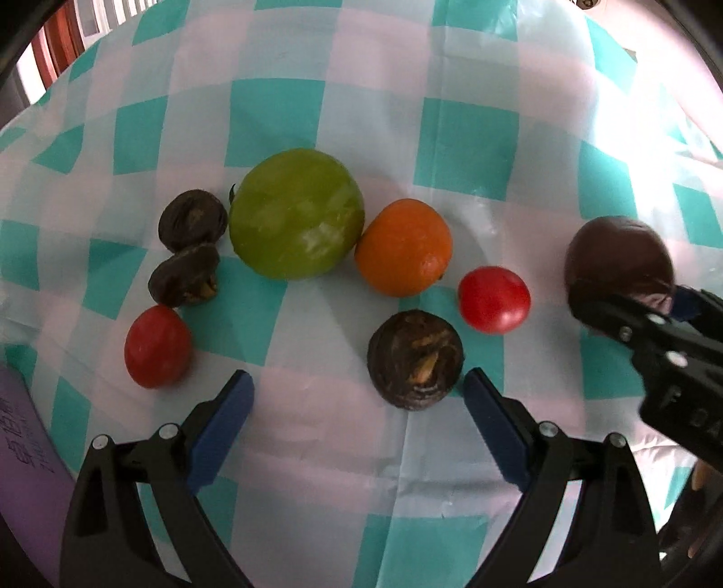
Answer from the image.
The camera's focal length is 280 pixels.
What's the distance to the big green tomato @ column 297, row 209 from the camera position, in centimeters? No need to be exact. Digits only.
10
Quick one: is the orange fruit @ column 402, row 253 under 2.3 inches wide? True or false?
True
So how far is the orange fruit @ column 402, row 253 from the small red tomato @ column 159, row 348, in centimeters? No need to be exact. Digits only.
11
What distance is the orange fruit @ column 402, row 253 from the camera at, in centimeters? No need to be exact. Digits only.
11
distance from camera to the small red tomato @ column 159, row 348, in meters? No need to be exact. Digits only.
0.10
